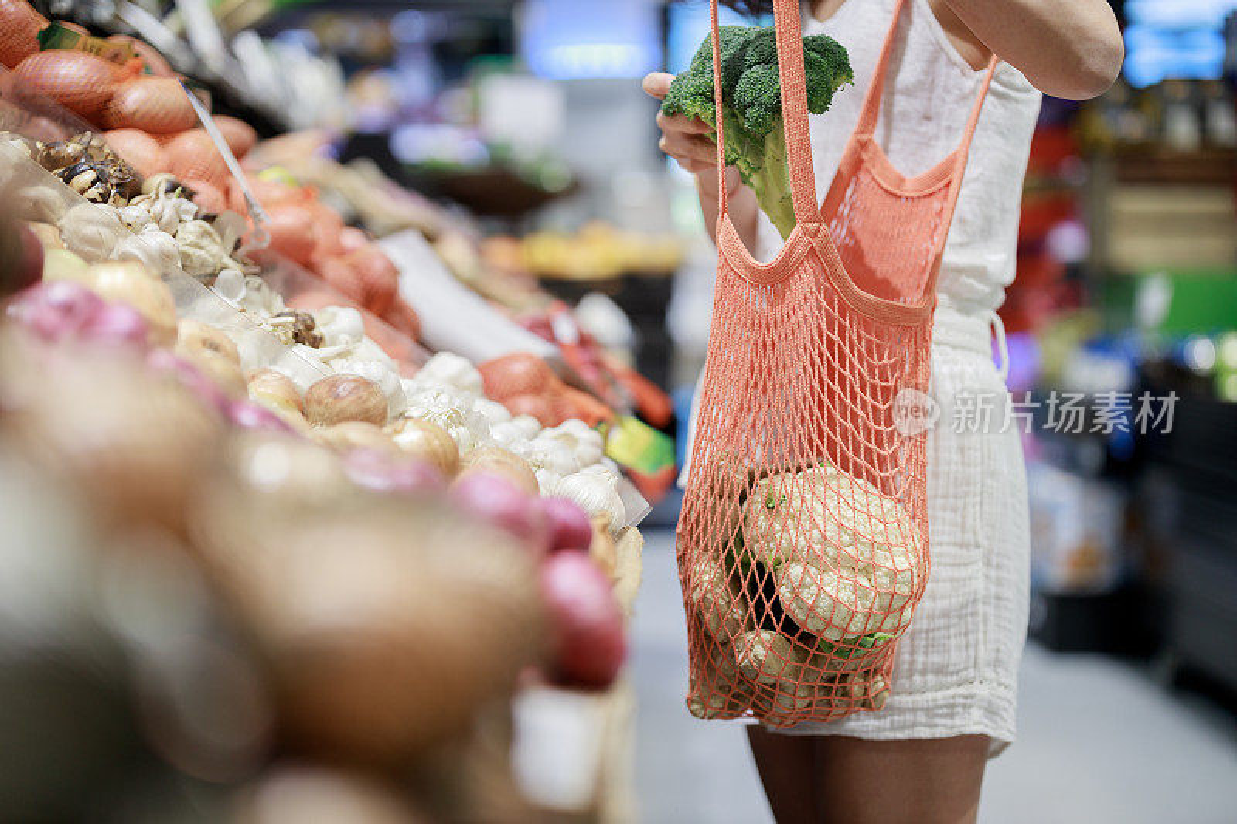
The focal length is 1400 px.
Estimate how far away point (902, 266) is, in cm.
123.3
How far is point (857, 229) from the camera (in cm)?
127.0
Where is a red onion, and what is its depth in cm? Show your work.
Pixel: (583, 620)
Opposite edges: (566, 552), (599, 688)
Size in pixels = sqrt((599 - 566)^2 + (688 - 552)^2) = 140 px
True size: about 7.7 cm
Depth = focal length * true size / size in pixels = 1400 * 7.7 / 140 = 77.0 cm
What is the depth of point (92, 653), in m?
0.611
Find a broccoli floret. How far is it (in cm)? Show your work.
Pixel: (758, 105)
Opposite edges: (753, 27), (783, 237)
Size in pixels = sqrt((783 - 753)^2 + (237 - 27)^2) = 212 px
True size: about 18.5 cm
Depth = focal length * true size / size in pixels = 1400 * 18.5 / 212 = 122.2 cm
